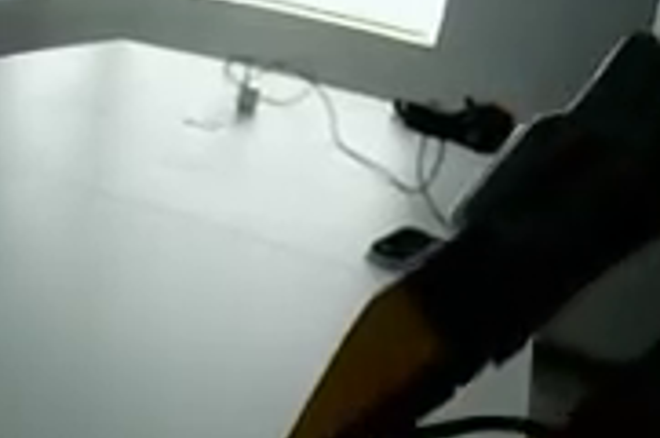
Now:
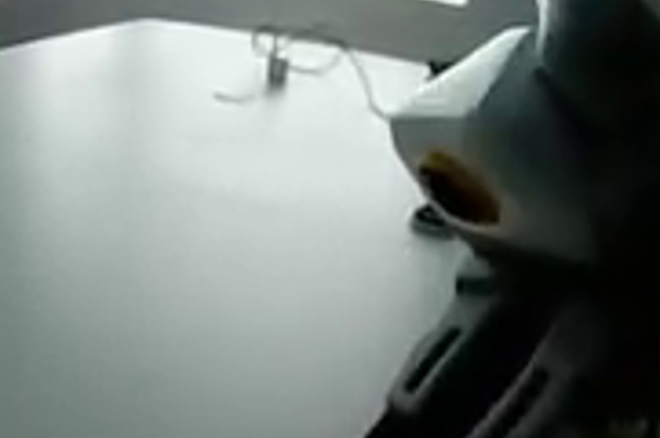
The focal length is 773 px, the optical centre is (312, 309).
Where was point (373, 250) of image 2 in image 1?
[331, 280]
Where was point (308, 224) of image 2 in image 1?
[271, 250]
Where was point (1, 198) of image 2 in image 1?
out of view
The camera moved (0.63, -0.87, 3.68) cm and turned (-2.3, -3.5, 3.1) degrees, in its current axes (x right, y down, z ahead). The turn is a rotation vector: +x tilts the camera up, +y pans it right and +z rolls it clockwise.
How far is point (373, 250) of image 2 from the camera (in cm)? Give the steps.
Same point in image 1: (331, 280)
Lens distortion: small
Without the rotation = (331, 280) rotated by (2.3, 3.5, -3.1) degrees = (376, 246)
Shift in y = 246 - 250 = -4 px, too small to triangulate
Depth by eye ~ 77.5 cm
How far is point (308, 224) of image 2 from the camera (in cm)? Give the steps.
Same point in image 1: (271, 250)
Lens distortion: small
Without the rotation = (271, 250) rotated by (2.3, 3.5, -3.1) degrees = (314, 220)
Shift in x = 314 - 308 = 6 px, too small to triangulate
Depth by eye ~ 80.7 cm
